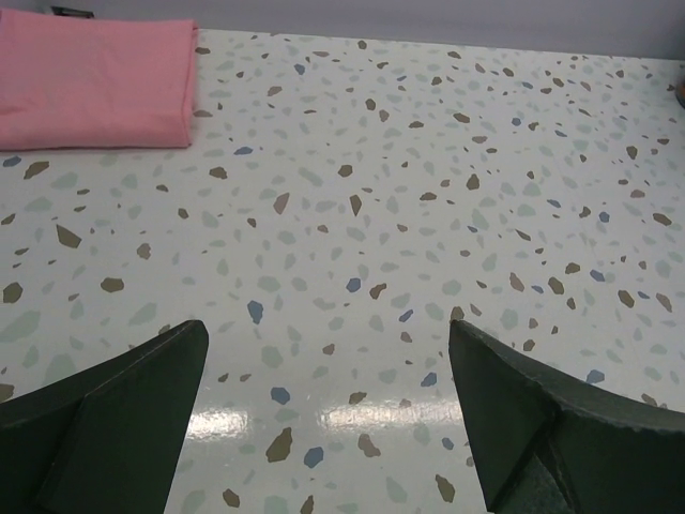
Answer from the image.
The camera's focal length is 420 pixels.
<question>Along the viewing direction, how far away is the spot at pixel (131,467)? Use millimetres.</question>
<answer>95 millimetres</answer>
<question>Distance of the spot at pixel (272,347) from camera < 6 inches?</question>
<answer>no</answer>
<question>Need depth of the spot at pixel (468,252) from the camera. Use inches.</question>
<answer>16.1 inches</answer>
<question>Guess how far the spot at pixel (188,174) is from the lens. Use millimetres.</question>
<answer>418 millimetres</answer>
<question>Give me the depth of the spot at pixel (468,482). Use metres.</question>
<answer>0.305 metres</answer>
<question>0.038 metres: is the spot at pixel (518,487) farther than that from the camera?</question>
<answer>yes</answer>
